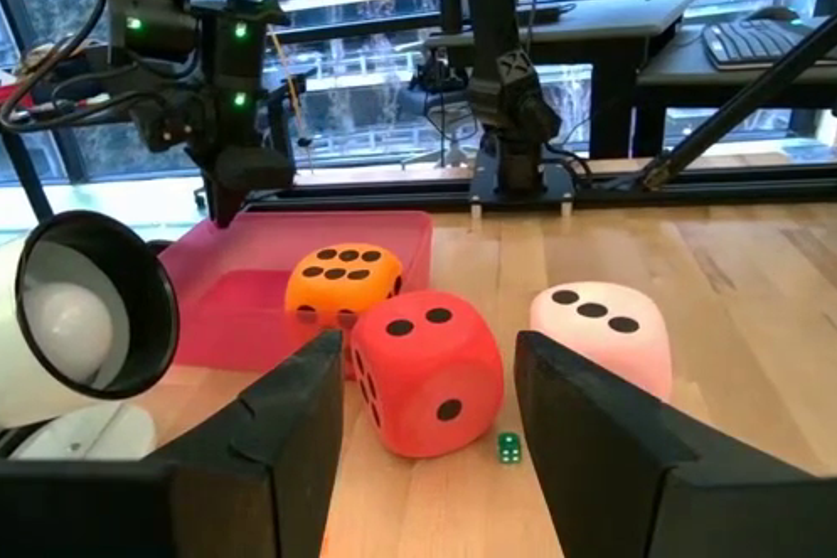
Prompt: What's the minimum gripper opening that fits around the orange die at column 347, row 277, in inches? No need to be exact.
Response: 4

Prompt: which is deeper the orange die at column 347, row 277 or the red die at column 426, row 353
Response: orange die

